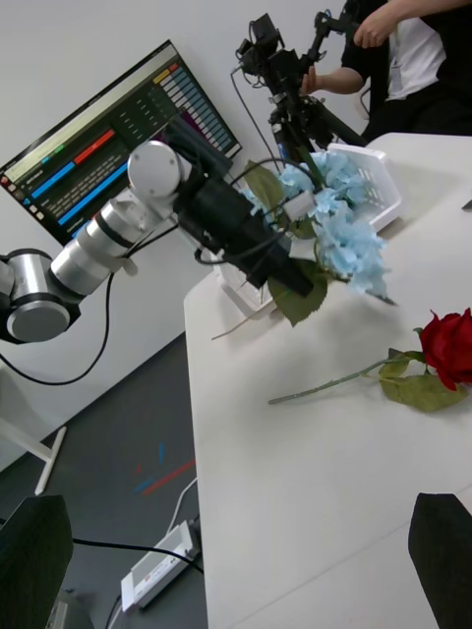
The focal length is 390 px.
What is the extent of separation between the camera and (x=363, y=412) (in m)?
0.464

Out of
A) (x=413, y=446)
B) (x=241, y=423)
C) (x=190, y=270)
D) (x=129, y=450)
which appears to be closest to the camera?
(x=413, y=446)

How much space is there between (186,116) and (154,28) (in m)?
0.472

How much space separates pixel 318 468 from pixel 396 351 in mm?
172

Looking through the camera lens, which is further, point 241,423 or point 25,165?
point 25,165

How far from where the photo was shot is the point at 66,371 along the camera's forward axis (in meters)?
2.832

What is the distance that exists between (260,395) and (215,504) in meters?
0.173

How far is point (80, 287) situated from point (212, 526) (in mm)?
373

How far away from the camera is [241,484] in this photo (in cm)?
50.9

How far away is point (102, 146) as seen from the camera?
187.0 centimetres

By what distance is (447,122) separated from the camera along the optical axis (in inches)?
52.18

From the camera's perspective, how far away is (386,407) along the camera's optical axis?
0.447 metres

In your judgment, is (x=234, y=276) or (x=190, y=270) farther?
(x=190, y=270)

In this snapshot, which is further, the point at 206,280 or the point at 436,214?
the point at 206,280

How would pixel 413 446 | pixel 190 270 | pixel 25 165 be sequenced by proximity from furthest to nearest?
pixel 190 270
pixel 25 165
pixel 413 446

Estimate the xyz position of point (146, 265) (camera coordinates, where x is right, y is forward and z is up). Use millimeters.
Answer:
(-564, 2570, 333)

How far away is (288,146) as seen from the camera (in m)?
1.113

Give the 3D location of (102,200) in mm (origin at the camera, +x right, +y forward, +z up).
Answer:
(-627, 1885, 568)

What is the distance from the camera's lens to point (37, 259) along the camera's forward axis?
564mm

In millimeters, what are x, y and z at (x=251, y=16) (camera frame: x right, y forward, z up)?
(109, 2056, 1615)

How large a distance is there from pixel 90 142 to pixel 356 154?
1.532m

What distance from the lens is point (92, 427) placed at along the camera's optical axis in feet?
9.127

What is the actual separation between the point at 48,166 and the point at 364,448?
186.6 centimetres
